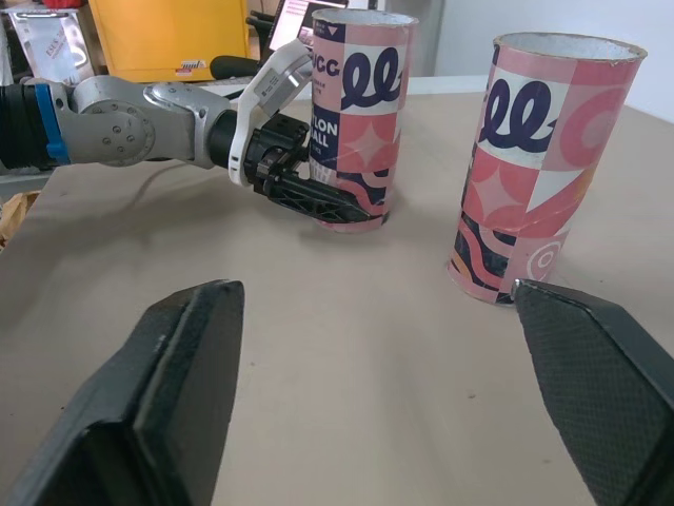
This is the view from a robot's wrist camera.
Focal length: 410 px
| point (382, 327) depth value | 249 millimeters |
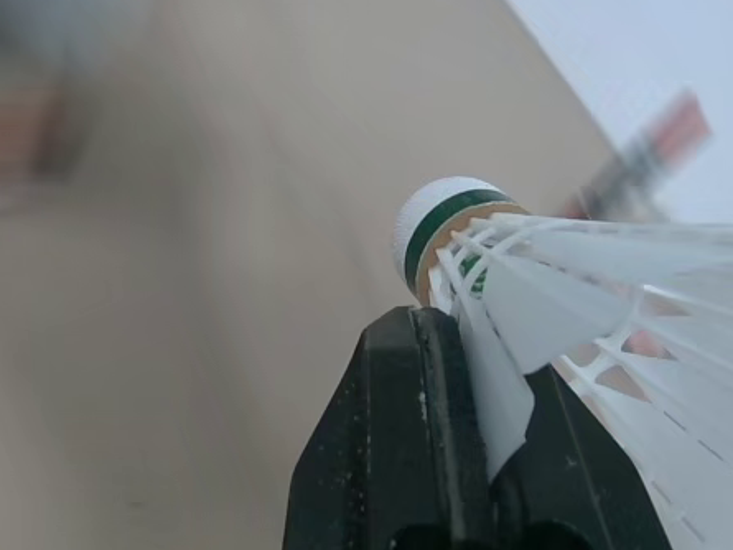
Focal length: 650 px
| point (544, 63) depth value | 782 millimeters |
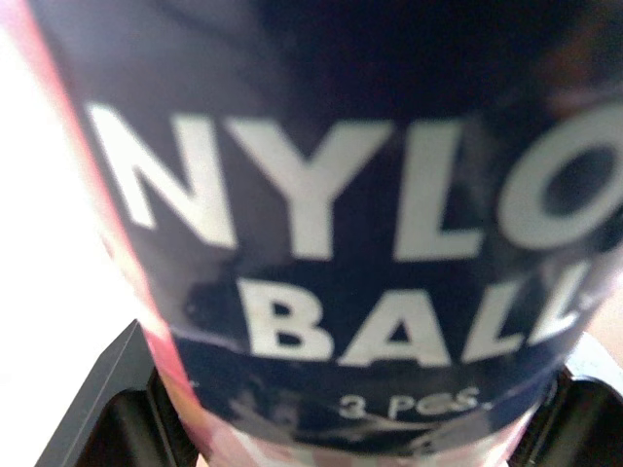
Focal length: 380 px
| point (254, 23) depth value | 29 millimeters |
